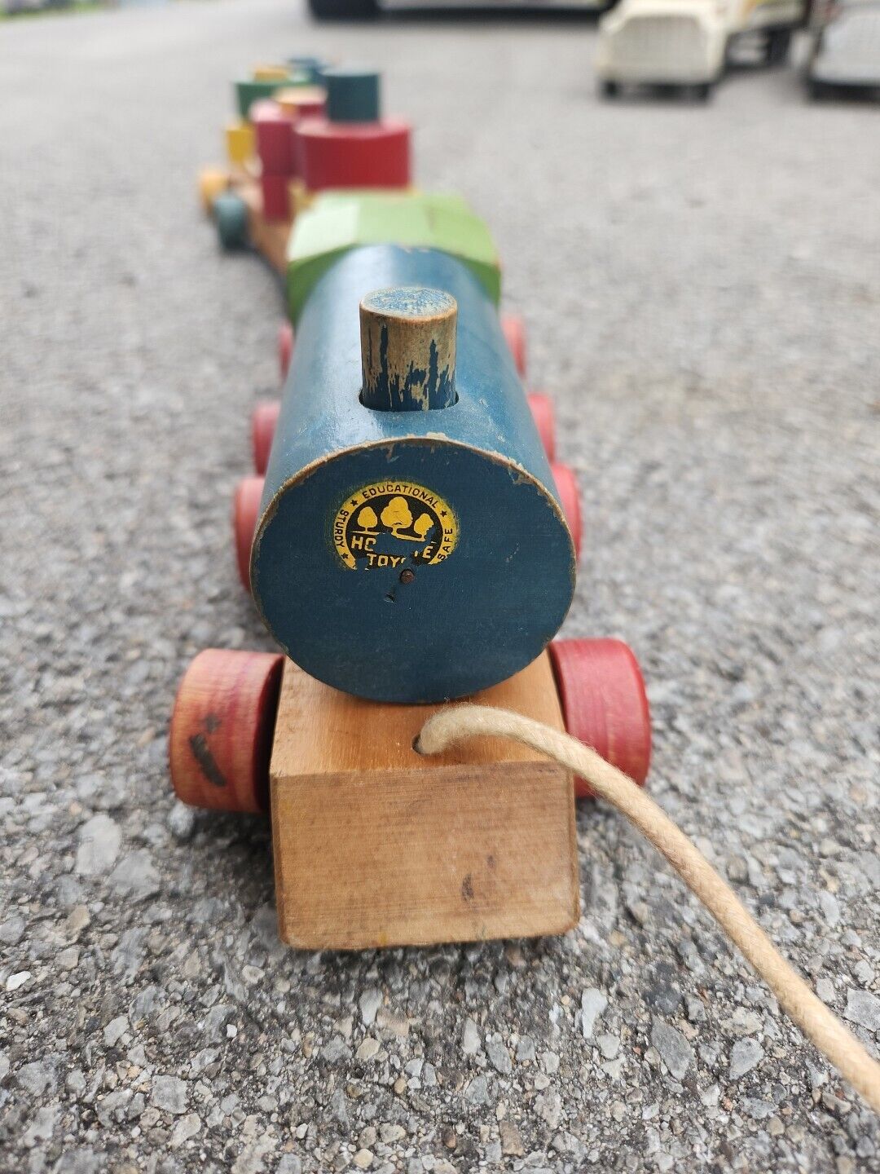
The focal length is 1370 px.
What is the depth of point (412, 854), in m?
0.307
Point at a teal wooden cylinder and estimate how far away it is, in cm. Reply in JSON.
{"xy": [406, 505], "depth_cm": 27.8}
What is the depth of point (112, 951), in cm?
31.6
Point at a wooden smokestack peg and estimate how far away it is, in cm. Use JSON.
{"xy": [408, 349], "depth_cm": 27.8}
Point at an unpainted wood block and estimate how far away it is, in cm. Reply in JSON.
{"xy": [416, 824], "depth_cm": 30.6}
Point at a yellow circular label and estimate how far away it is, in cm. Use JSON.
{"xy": [394, 527], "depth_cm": 28.2}
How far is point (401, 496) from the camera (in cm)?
27.7
